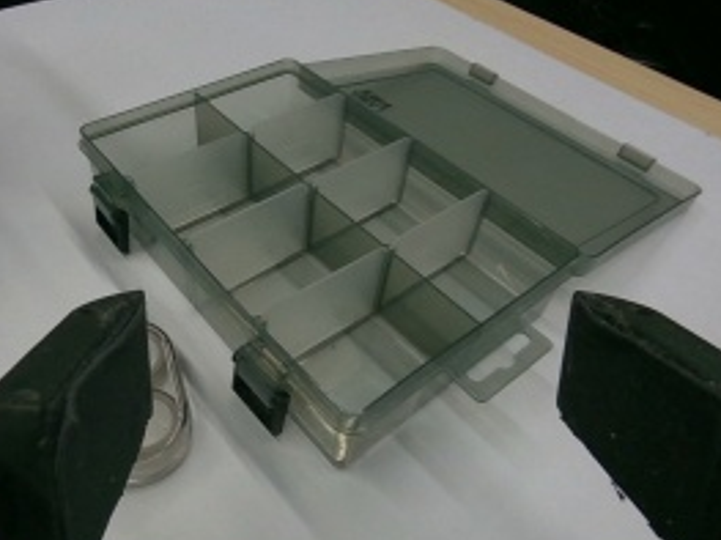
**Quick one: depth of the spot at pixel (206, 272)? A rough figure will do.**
I'd estimate 22 cm.

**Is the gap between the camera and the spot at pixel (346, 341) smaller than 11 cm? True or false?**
False

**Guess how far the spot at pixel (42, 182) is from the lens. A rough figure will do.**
Around 30 cm.

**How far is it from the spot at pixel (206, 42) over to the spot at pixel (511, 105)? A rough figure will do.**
They're about 22 cm apart.

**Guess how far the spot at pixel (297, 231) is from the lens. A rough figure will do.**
27 cm or so.

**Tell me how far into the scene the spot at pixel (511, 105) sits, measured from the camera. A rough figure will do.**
About 40 cm from the camera.

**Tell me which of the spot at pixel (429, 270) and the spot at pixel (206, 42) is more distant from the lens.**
The spot at pixel (206, 42) is deeper.

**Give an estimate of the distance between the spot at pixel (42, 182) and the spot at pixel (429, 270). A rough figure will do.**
Around 21 cm.

